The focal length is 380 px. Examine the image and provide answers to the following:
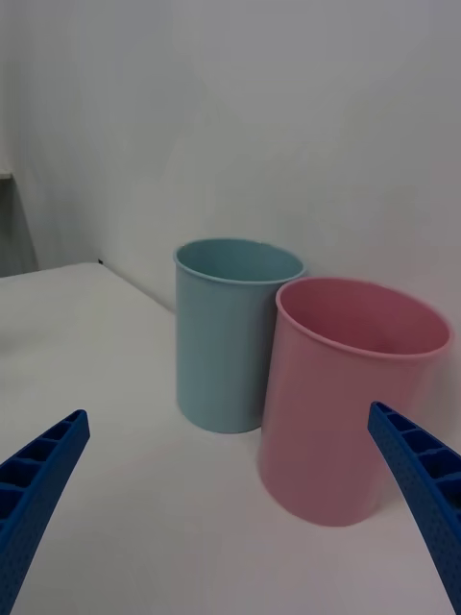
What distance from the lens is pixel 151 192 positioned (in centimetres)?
76.1

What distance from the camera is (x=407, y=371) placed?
30.1cm

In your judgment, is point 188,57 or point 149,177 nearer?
point 188,57

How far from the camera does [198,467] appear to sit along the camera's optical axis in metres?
0.45

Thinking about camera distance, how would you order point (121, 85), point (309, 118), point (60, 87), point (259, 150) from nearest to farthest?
point (309, 118), point (259, 150), point (121, 85), point (60, 87)

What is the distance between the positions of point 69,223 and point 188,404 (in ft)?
2.79

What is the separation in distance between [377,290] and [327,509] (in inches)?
9.44

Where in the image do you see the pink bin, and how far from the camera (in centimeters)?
[356,404], 32.0 centimeters

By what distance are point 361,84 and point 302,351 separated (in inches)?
11.80

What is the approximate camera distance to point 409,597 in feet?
1.12

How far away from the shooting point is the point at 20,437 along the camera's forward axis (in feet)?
1.53

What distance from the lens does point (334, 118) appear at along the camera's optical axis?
1.424 ft

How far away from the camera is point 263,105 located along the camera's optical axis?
50.3 cm

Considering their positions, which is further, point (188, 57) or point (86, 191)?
point (86, 191)

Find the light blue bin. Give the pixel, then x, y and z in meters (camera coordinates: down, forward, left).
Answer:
(231, 332), at (0.024, 0.428, -0.006)

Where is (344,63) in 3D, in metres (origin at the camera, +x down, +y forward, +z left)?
(-0.271, 0.410, -0.129)

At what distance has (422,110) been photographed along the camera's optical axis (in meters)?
0.37

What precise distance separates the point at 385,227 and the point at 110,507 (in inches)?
16.79

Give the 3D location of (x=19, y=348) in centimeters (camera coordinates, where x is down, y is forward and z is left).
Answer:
(6.4, 63.6, 35.1)
